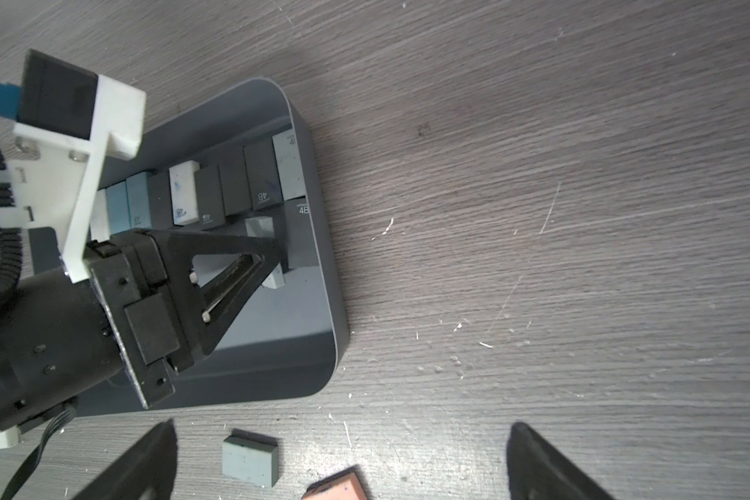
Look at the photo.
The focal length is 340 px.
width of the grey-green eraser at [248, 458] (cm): 2.9
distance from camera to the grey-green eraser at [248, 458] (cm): 25.9
